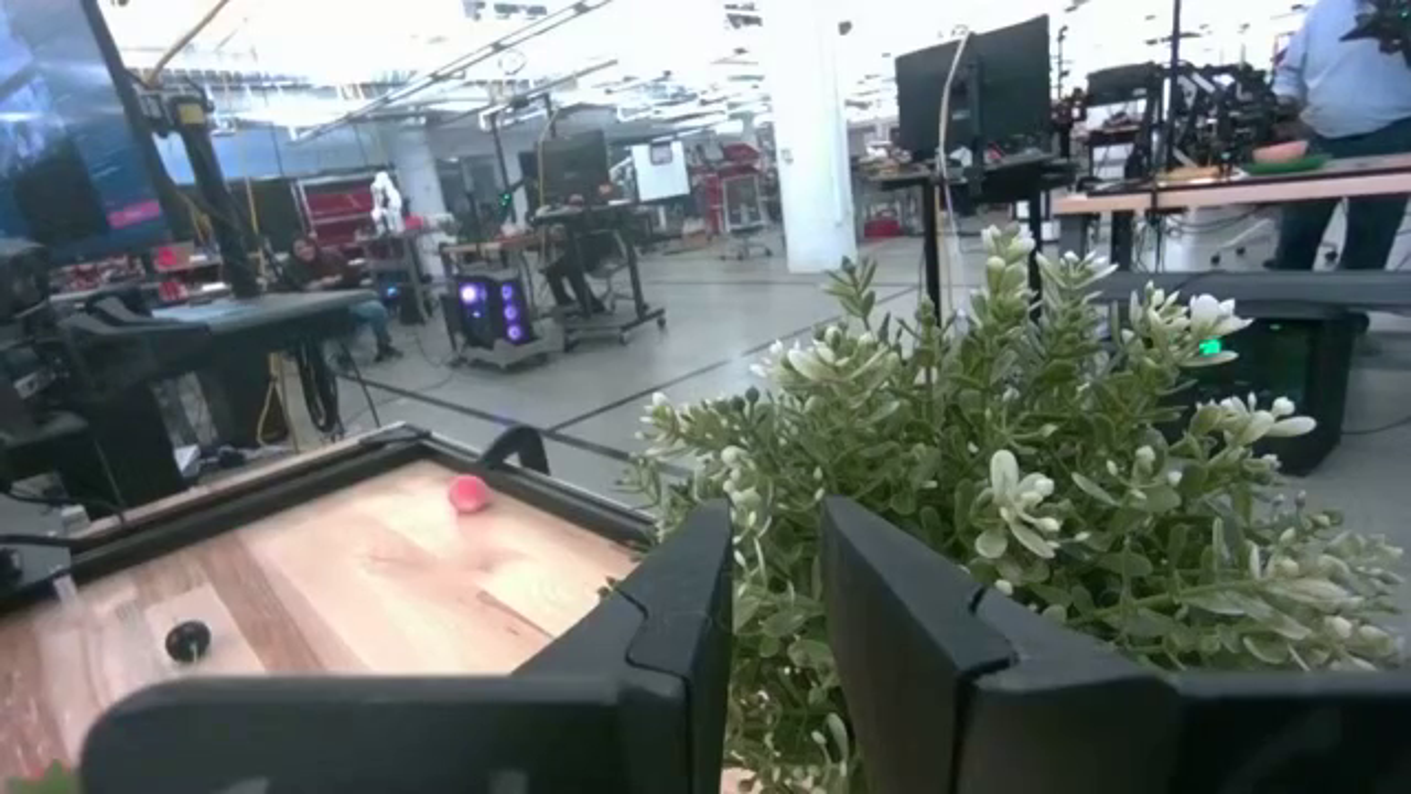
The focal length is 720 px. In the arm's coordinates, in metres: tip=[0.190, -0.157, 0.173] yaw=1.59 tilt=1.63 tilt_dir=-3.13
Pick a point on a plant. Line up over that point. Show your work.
Plant: pixel (977, 426)
Spot straight below the gripper: below the image
Offset right in the image: about 0.048 m
Offset up in the image: about 0.046 m
Image right, in the arm's axes = (cos(yaw), sin(yaw)) = (cos(1.59), sin(1.59)) = (-0.019, 1.000)
Image up, in the arm's axes = (-sin(yaw), cos(yaw)) = (-1.000, -0.019)
Move = offset right * image right + offset up * image up = 0.048 * (-0.019, 1.000) + 0.046 * (-1.000, -0.019) = (-0.047, 0.047) m
Target = tip + move = (0.190, -0.157) + (-0.047, 0.047) = (0.143, -0.110) m
Length of the move = sqrt((-0.047)^2 + 0.047^2) = 0.066 m
Lined up already (within 0.02 m)? 0.066 >= 0.02, so no
